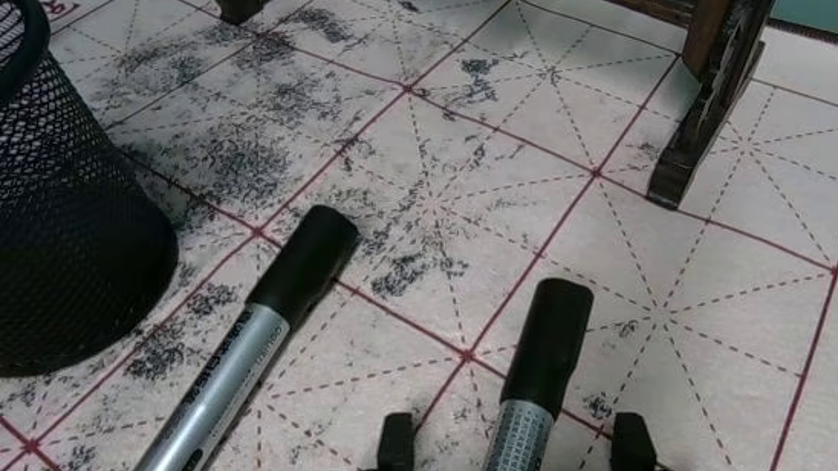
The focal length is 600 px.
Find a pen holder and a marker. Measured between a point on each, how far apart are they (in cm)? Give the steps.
Pen holder: at (86, 245), depth ~ 19.1 cm
Marker: at (317, 251), depth ~ 22.0 cm
Difference across the image ~ 6.6 cm
Depth difference = 22.0 - 19.1 = 2.9 cm
Straight-line distance = sqrt(difference across the image**2 + depth difference**2) = sqrt(6.6**2 + 2.9**2) = 7.2 cm
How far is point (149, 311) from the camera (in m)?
0.222
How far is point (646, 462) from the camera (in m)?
0.147
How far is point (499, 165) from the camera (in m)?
0.265
